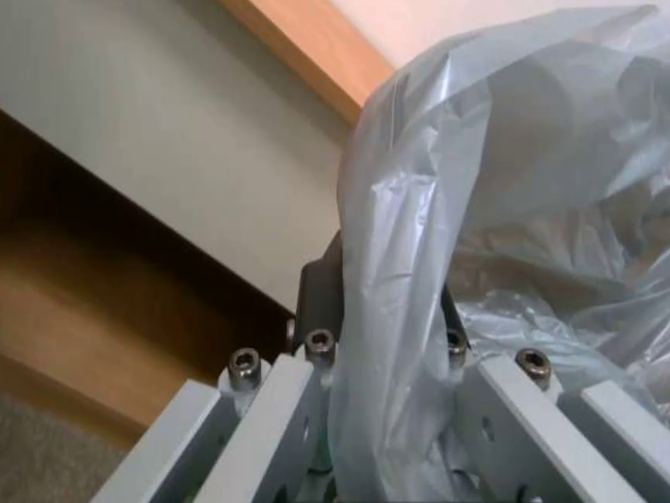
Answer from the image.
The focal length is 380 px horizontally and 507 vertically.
> How much further from the camera does the surface at (98, 362) appear to be than the surface at (214, 206) (metres)?
0.136 m.
> How much further from the camera does the surface at (115, 250) appear to be than the surface at (267, 56) (metres)?
0.286 m.
> How much further from the camera does the surface at (8, 406) appear to be than the surface at (330, 70) (metres)?
0.149 m.
> I'm checking: the surface at (173, 320) further than 1.2 m from the camera?
No.
> what is distance between the surface at (267, 56) and the surface at (115, 250)
Answer in metres.
0.406 m.
